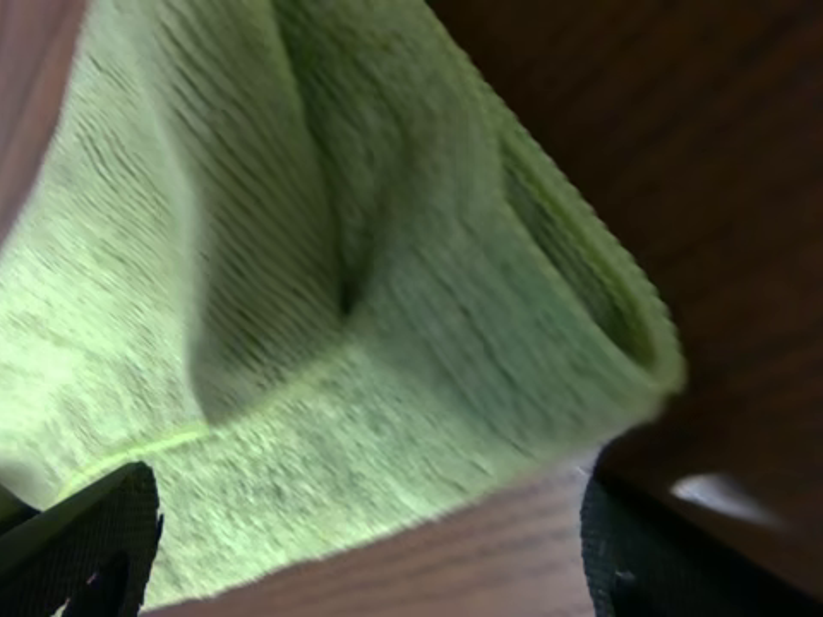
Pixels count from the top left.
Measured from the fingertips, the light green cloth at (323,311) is 3 centimetres away.
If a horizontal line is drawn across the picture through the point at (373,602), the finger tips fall above it.
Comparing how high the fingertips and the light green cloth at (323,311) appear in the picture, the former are lower.
